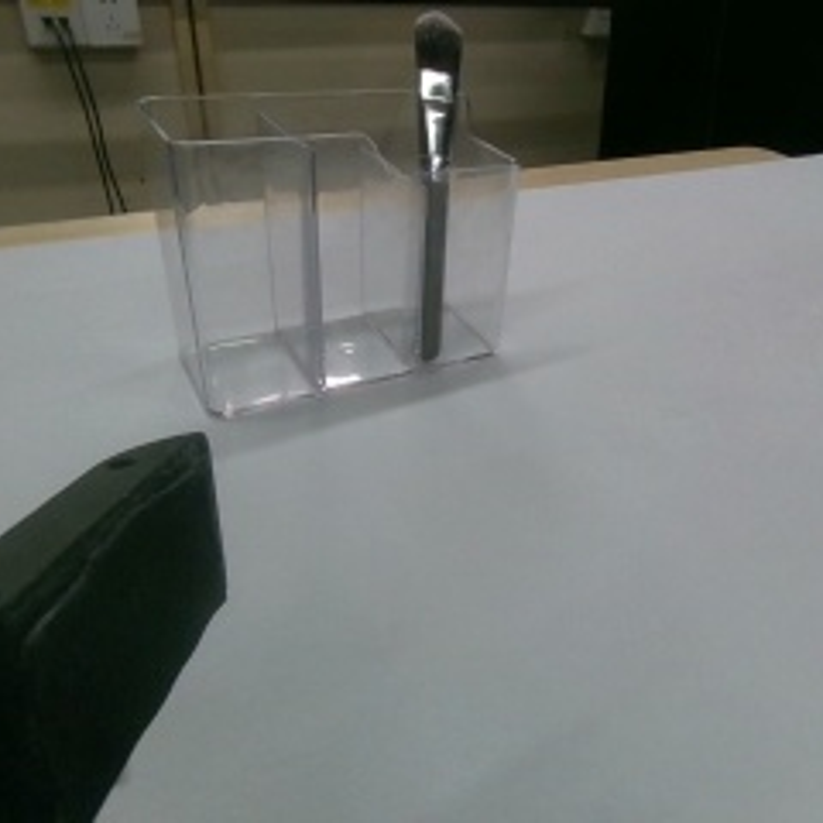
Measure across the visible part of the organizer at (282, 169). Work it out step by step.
True span ~ 11.3 cm
Edges: (321, 94), (366, 382)
Span in the image = sqrt((366 - 321)**2 + (382 - 94)**2) = 291 px
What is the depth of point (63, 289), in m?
0.35
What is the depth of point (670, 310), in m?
0.39
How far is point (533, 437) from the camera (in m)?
0.29
